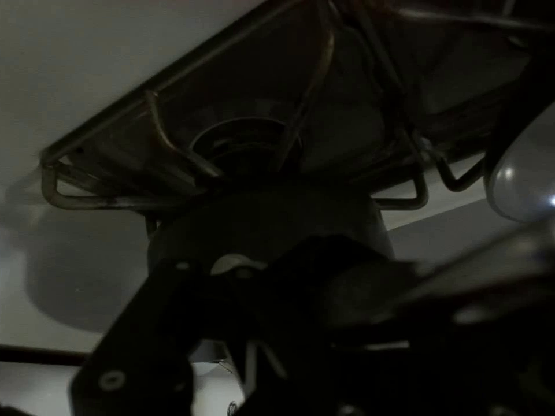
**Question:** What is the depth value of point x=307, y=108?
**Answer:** About 21.9 cm

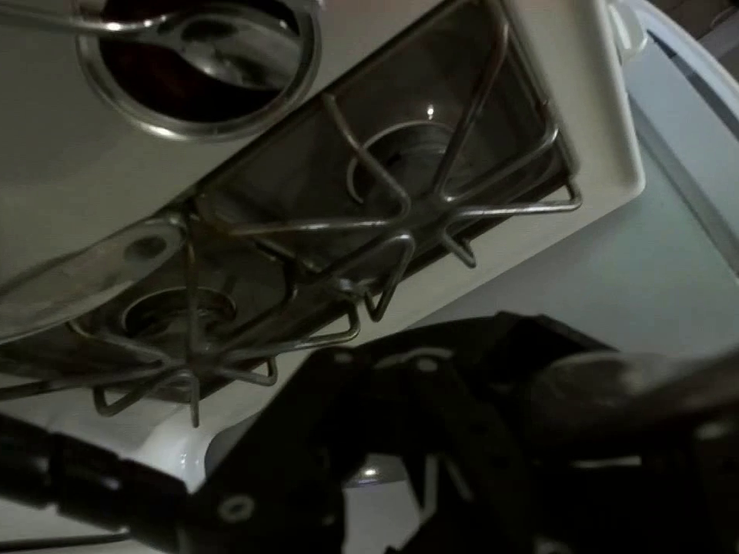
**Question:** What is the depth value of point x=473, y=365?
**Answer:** About 12.4 cm

